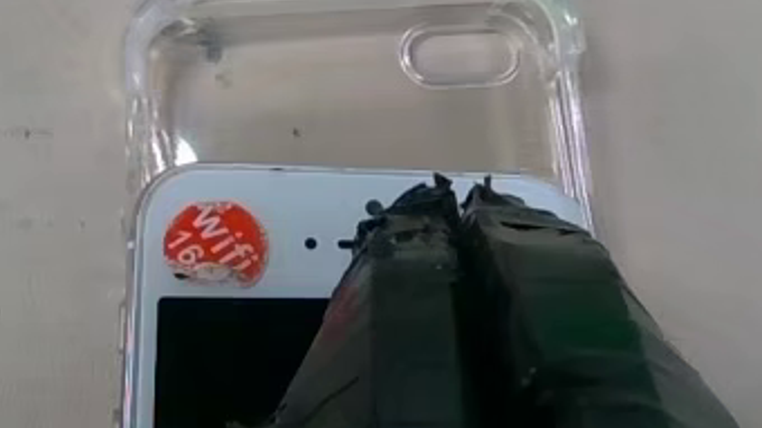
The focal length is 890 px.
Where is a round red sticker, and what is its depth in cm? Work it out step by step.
Position in the image: (214, 240)
Edge pixels: (164, 237), (267, 246)
Size in pixels = sqrt((267 - 164)^2 + (246 - 237)^2) = 103 px
True size: about 1.1 cm
Distance = focal length * true size / size in pixels = 890 * 1.1 / 103 = 9.5 cm
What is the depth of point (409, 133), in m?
0.108
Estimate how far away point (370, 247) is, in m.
0.090
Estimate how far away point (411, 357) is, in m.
0.065
